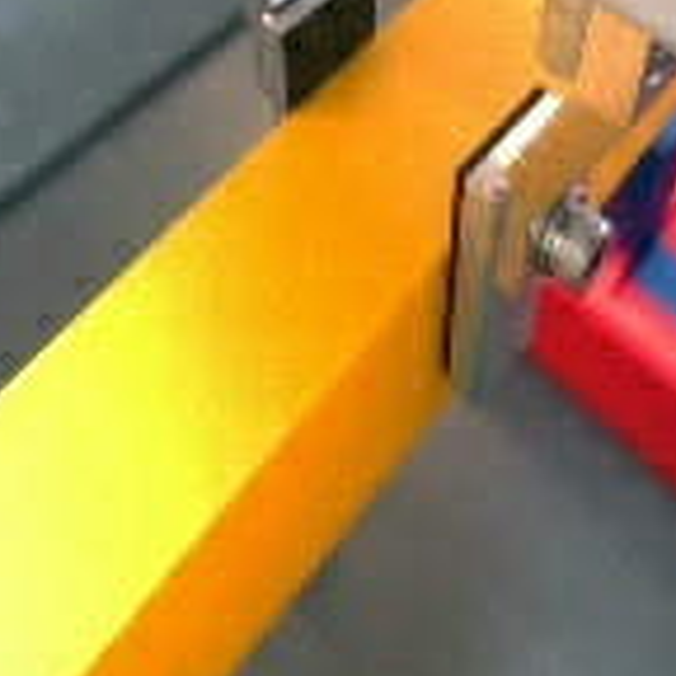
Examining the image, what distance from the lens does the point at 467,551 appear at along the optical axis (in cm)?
34.8

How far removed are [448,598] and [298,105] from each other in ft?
0.76

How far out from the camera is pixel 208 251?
0.415 ft

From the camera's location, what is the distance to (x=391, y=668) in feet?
1.06

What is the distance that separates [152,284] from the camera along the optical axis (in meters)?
0.12

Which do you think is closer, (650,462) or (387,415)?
(387,415)

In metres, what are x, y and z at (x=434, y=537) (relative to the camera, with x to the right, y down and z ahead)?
(0.047, 0.073, 0.353)

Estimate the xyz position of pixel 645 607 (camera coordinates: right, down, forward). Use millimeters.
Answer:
(144, 95, 330)

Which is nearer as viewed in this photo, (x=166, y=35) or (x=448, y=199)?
(x=448, y=199)

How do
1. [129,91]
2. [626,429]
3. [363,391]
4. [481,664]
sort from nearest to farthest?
[363,391], [481,664], [626,429], [129,91]

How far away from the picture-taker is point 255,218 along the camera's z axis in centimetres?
13.0

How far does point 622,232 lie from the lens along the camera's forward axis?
13.87 inches

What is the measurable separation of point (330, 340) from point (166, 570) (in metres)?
0.04

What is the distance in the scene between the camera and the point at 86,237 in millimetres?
460

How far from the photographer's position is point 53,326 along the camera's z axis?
1.407 ft

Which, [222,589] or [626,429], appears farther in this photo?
[626,429]

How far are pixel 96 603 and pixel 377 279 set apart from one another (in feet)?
0.19

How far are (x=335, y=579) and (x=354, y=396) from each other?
0.24m

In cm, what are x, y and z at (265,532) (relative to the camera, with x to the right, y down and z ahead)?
(-1.2, 2.4, 11.9)

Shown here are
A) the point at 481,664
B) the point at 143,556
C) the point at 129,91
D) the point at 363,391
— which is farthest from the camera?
the point at 129,91

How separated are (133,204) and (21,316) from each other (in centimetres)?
8.6

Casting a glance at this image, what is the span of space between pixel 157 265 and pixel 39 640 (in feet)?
0.16

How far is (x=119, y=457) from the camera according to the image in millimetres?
109
